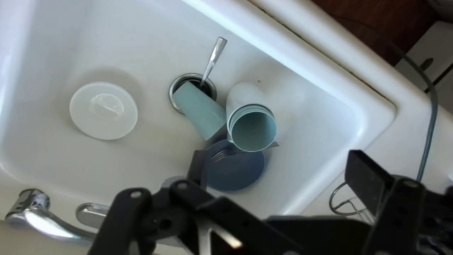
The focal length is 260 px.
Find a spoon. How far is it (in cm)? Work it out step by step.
Position in the image: (214, 58)
Endpoints: (200, 84), (223, 38)
Span in the image = sqrt((223 - 200)^2 + (84 - 38)^2) = 51 px
Actual span: about 11.7 cm
Depth = focal length * actual span / span in the image = 260 * 11.7 / 51 = 59.6 cm
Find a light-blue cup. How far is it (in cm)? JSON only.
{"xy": [199, 110], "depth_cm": 58.3}
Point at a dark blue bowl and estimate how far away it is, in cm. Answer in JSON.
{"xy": [236, 171], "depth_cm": 72.8}
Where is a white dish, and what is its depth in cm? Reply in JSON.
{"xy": [103, 110], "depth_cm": 59.4}
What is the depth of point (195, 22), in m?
0.537
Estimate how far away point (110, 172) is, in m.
0.575
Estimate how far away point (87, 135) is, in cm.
60.0
